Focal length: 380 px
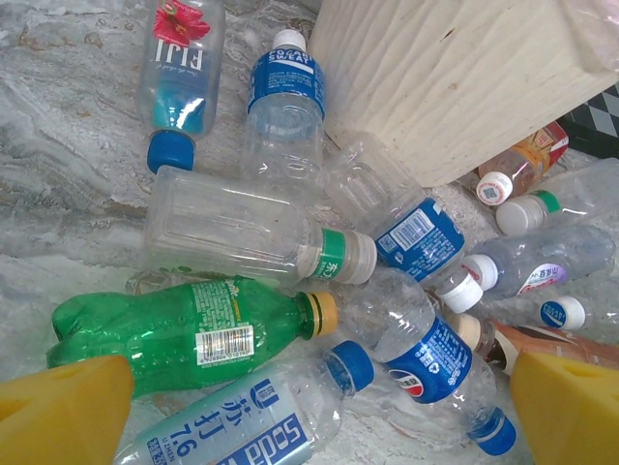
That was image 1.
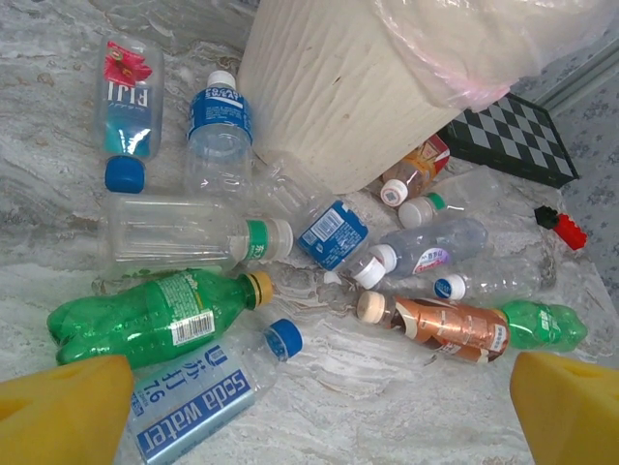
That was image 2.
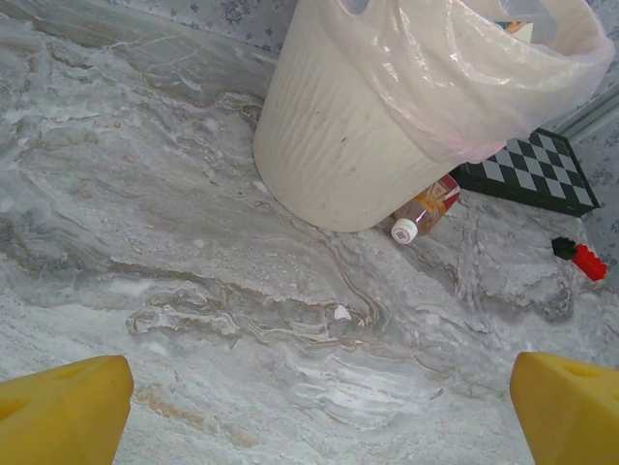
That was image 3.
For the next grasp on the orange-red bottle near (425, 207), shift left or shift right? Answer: right
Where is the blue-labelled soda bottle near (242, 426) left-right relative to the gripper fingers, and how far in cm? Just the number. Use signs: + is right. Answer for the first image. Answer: -3.9
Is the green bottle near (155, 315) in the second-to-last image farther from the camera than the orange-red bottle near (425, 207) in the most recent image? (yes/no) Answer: no
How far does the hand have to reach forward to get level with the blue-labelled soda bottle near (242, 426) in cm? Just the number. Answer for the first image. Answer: 6.3
